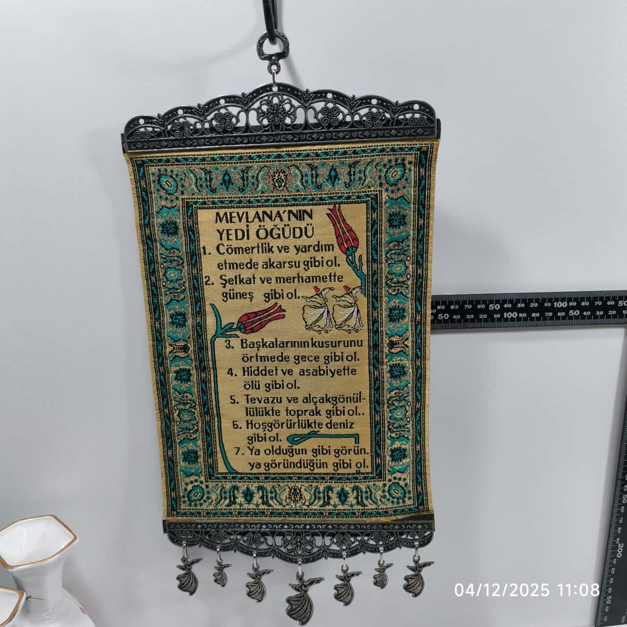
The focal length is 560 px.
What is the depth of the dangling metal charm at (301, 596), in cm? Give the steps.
Edge pixels: (302, 563), (286, 614)
Physical size ≈ 3.7 cm
Size in the image = √((302 − 286)² + (614 − 563)²) = 53 px
Distance = focal length × physical size ÷ size in the image = 560 × 3.7 ÷ 53 = 39.1 cm
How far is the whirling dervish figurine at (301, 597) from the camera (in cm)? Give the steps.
Edge pixels: (302, 564), (286, 614)
Physical size ≈ 3.7 cm
Size in the image = √((302 − 286)² + (614 − 564)²) = 52 px
Distance = focal length × physical size ÷ size in the image = 560 × 3.7 ÷ 52 = 39.8 cm
